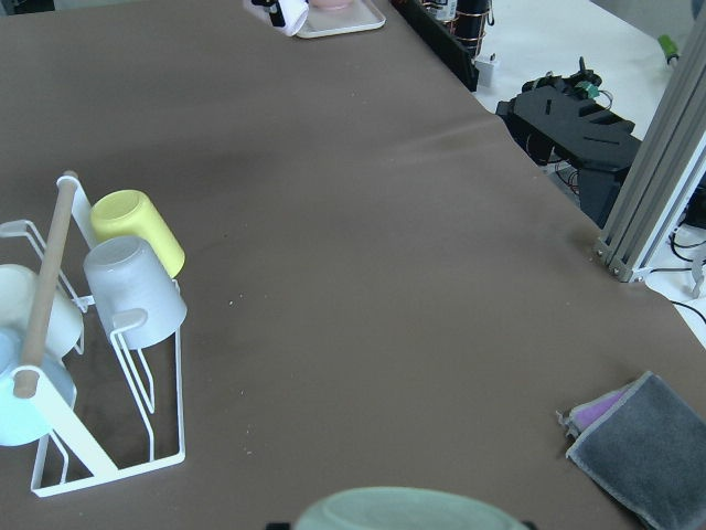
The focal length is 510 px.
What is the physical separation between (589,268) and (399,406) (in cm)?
31.1

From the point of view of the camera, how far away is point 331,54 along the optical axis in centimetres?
109.5

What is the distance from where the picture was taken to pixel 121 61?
3.579 feet

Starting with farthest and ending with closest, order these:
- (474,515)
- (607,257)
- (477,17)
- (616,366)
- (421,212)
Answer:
(477,17), (421,212), (607,257), (616,366), (474,515)

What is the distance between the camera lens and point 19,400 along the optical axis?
1.258 feet

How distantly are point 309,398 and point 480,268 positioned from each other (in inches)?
10.71

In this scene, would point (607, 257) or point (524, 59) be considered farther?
point (524, 59)

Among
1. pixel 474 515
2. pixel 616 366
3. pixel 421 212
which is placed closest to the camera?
pixel 474 515

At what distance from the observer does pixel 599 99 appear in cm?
112.2

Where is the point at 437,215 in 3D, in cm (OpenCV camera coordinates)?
(11.7, -6.7, 71.7)

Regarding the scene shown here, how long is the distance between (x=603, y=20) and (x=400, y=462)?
1.487 m

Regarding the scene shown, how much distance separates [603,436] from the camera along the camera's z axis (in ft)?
1.566

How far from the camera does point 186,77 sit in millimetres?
1032

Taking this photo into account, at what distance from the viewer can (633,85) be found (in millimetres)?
1169

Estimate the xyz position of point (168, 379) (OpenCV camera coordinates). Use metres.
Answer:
(-0.197, 0.122, 0.539)

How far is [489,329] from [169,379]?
0.353 m

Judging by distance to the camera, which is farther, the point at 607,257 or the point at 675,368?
the point at 607,257

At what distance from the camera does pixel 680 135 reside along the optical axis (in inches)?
19.54

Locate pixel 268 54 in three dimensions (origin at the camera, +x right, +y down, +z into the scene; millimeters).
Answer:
(-185, -450, 1101)

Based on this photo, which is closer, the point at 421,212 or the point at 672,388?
the point at 672,388

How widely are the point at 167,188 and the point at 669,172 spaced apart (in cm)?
65.8

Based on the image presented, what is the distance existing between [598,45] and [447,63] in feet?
1.825

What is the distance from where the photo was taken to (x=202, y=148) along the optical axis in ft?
2.788
